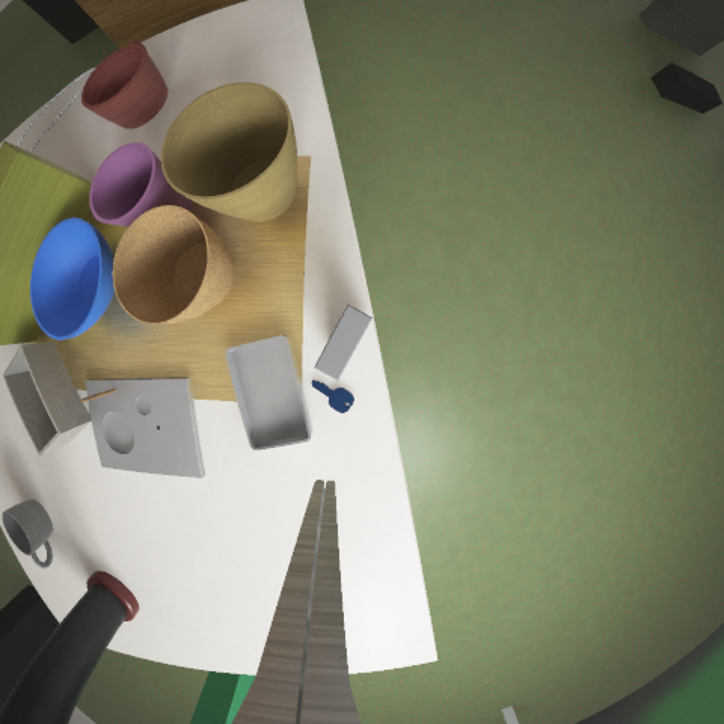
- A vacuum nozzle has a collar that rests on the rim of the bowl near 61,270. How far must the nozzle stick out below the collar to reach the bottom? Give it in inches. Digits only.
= 2.1
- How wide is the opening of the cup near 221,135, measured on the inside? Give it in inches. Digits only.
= 3.4
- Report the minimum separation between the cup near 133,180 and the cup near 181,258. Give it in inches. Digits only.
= 0.2
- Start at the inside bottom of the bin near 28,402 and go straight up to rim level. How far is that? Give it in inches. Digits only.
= 2.0
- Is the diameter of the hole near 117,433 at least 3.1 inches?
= No.
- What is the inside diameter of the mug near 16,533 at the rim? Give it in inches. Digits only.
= 2.7
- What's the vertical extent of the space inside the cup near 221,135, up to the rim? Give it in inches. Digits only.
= 4.0
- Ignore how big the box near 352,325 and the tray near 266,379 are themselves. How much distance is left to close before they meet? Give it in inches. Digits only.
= 1.2
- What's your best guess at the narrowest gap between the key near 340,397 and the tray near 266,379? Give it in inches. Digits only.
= 0.4
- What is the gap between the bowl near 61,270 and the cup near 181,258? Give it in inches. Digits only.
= 1.3
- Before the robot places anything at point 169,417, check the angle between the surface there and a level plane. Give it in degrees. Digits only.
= 0
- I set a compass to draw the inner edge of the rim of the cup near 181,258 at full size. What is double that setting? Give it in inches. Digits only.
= 3.3
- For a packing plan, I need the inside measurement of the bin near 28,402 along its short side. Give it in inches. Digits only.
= 2.2
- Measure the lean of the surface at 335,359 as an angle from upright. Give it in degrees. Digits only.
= 90
